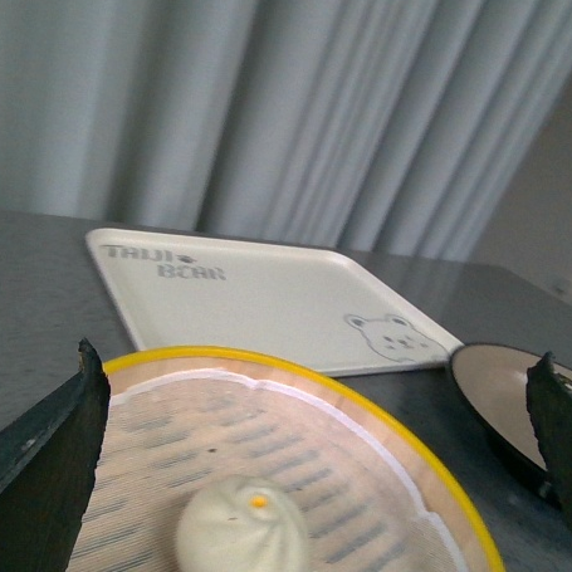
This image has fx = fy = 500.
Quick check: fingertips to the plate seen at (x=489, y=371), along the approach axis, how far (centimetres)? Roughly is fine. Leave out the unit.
29
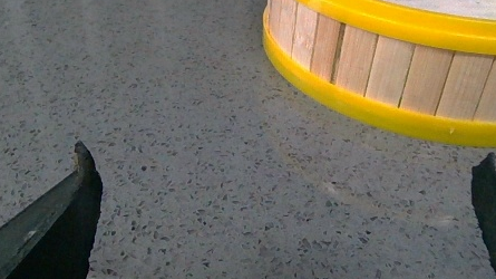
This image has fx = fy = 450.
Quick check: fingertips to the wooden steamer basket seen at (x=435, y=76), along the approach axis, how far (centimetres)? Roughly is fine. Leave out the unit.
11
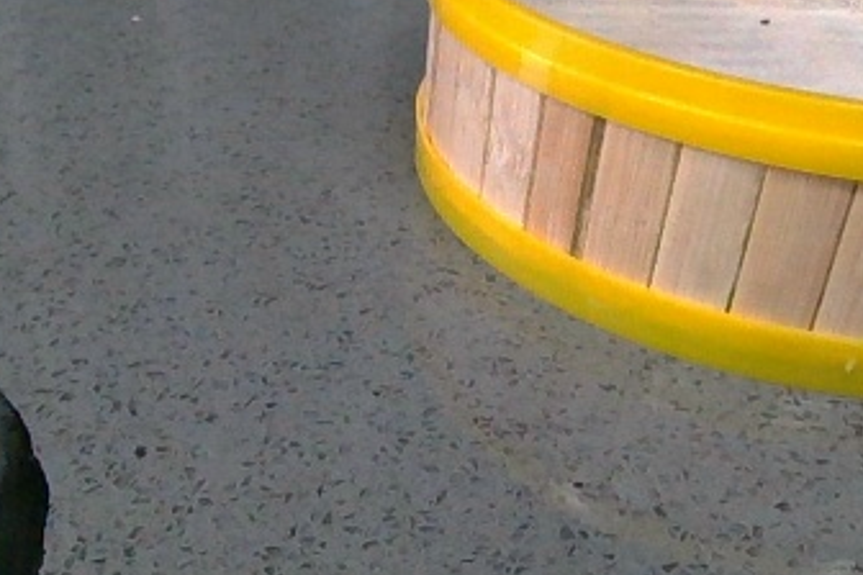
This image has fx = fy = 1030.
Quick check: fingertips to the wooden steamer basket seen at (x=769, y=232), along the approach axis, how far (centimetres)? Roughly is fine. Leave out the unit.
11
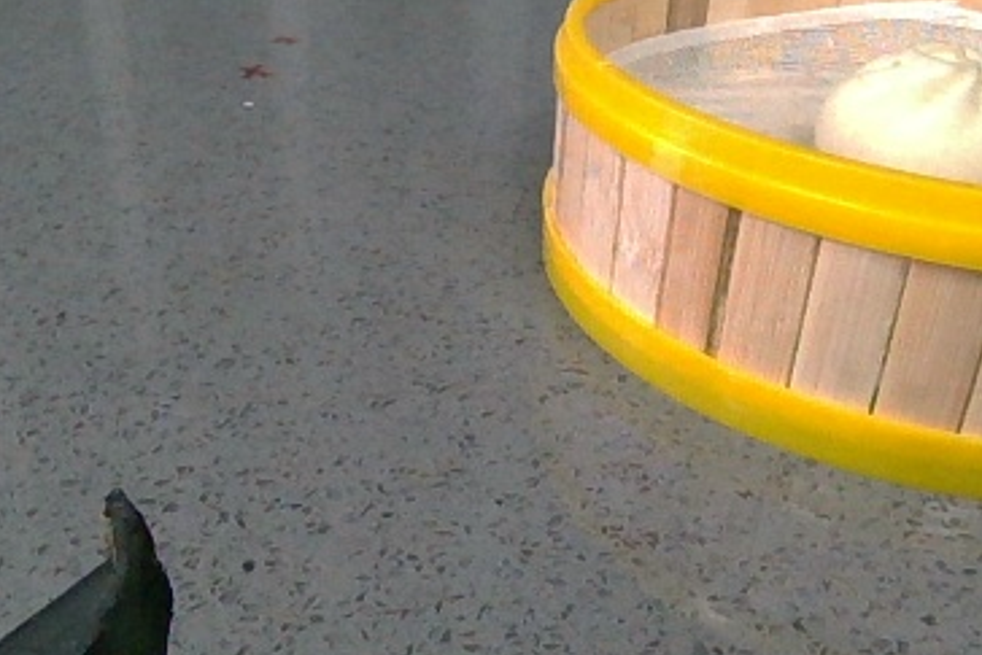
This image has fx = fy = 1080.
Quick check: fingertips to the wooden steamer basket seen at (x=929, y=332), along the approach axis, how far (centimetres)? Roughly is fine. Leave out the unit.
11
